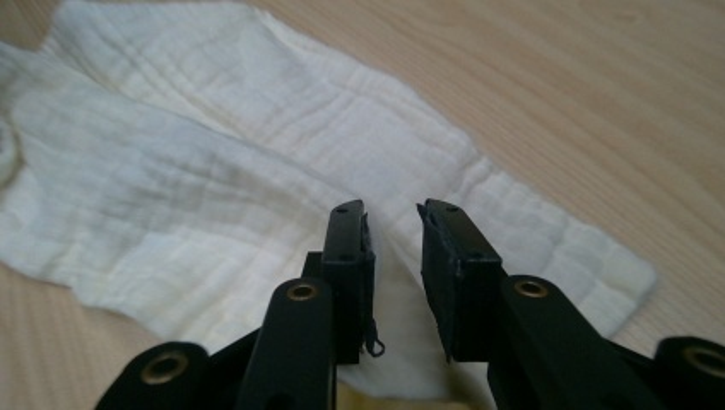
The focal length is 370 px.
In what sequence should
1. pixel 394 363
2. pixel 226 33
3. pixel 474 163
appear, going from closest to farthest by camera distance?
1. pixel 394 363
2. pixel 474 163
3. pixel 226 33

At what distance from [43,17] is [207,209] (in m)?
0.20

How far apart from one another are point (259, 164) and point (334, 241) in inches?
2.95

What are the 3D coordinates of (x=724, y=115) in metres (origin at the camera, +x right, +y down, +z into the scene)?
(0.151, -0.037, 0.155)

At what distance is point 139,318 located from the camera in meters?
0.13

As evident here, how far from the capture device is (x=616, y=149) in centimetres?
15.1

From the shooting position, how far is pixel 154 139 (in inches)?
5.92

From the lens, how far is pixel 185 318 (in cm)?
13.3

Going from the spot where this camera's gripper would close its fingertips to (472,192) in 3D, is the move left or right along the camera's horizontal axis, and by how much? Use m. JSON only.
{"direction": "right", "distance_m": 0.035}

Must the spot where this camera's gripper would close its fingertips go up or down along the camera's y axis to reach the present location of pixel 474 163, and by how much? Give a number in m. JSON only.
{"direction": "up", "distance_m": 0.024}

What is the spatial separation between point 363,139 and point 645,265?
11.6cm

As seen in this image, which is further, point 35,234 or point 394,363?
point 35,234

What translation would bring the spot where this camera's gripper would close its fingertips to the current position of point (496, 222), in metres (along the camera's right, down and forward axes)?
(0.042, 0.000, 0.028)

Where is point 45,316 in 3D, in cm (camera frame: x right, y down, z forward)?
(-11.8, 4.2, 13.7)

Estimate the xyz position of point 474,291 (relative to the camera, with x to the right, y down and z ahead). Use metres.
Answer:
(0.022, 0.017, 0.072)

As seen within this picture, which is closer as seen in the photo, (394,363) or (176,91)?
(394,363)

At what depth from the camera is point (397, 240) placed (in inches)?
5.10

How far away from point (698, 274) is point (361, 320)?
12.6 cm

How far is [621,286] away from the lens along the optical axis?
0.412 ft

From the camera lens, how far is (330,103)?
17.6cm

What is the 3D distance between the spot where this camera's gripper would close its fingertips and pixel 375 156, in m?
0.06

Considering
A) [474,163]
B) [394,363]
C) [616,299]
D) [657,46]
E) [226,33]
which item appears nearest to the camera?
[394,363]

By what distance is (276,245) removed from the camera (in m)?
0.14

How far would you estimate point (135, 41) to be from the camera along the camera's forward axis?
0.19m

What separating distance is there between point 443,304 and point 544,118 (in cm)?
11.8

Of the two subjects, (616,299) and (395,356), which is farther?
(616,299)

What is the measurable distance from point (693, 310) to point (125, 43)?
268 mm
